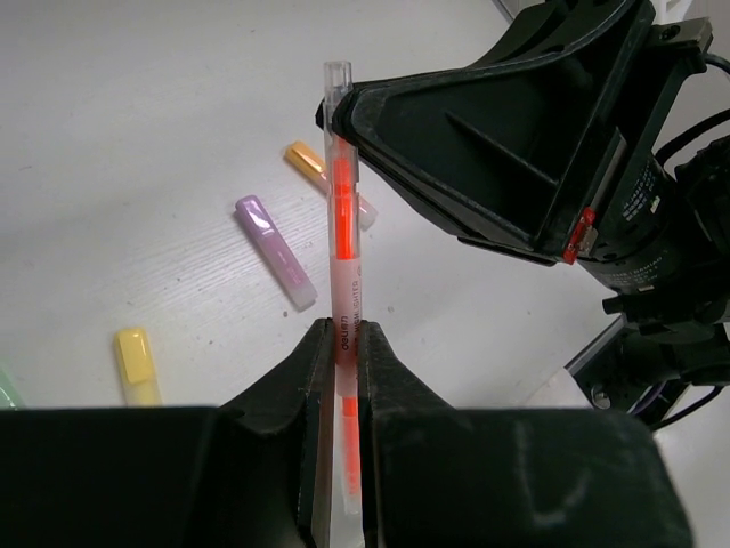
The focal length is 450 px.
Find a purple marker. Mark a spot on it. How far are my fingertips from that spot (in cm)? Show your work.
Where the fingertips would meet: pixel (350, 329), depth ~ 14.9 cm
Purple marker: pixel (259, 227), depth ~ 42.2 cm
Forward = object depth - fingertip depth = 42.2 - 14.9 = 27.3 cm
Right of the fingertips ~ -9.7 cm
Down from the fingertips ~ -6.6 cm
Total distance = sqrt(forward**2 + right**2 + down**2) = sqrt(27.3**2 + (-9.7)**2 + (-6.6)**2) = 29.7 cm
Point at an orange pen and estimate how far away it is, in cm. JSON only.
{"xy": [340, 154], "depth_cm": 12.8}
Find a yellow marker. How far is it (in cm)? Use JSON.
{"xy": [138, 376], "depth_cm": 34.3}
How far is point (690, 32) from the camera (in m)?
0.15
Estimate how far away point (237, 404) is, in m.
0.08
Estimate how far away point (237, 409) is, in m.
0.08
